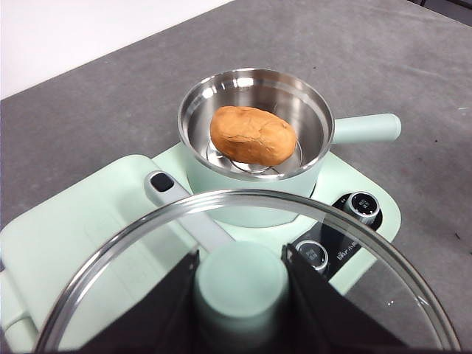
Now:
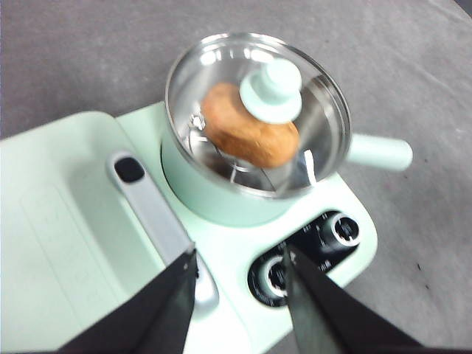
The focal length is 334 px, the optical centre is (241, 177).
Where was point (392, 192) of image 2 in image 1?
[410, 174]
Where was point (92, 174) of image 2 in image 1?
[136, 199]
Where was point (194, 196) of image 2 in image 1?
hidden
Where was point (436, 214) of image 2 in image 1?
[461, 184]
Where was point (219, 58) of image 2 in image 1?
[215, 91]
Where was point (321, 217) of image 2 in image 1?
[340, 201]
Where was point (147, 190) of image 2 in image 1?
[179, 194]
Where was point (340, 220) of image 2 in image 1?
[355, 196]
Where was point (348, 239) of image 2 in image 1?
[369, 213]
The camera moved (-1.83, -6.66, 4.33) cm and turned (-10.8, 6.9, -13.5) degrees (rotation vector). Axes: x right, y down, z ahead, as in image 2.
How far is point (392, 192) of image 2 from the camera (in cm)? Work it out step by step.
Same point in image 1: (410, 174)
Lens distortion: small
With the camera's turn undone = (410, 174) rotated by (10.8, -6.9, 13.5) degrees = (367, 146)
Parallax in y = 146 - 192 = -46 px
Pixels from centre = 146 - 177 = -31 px
Depth = (focal length * move down - pixels from centre * move ahead) / parallax = (334 * (-6.66) - (-31) * 4.33) / (-46) = (-2224.44 - (-134.23)) / (-46) = -2090.21 / (-46) = 45.4 cm
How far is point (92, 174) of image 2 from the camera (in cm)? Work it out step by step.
Same point in image 1: (136, 199)
Lens distortion: small
With the camera's turn undone = (136, 199) rotated by (10.8, -6.9, 13.5) degrees = (94, 104)
Parallax in y = 104 - 174 = -70 px
Pixels from centre = 104 - 177 = -73 px
Depth = (focal length * move down - pixels from centre * move ahead) / parallax = (334 * (-6.66) - (-73) * 4.33) / (-70) = (-2224.44 - (-316.09)) / (-70) = -1908.35 / (-70) = 27.3 cm
